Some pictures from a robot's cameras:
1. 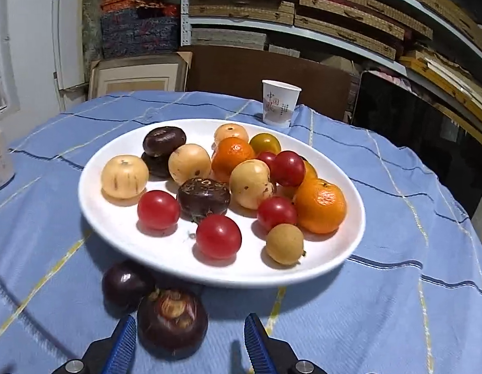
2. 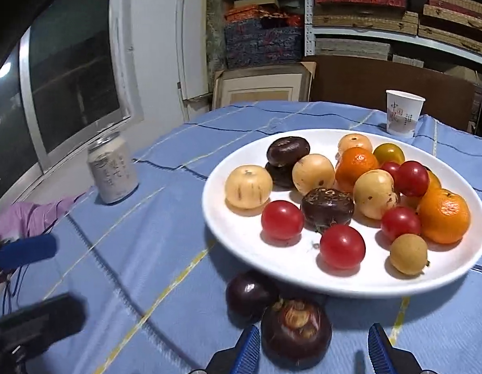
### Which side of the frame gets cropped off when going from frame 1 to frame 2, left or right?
right

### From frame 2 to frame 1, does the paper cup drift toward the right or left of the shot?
left

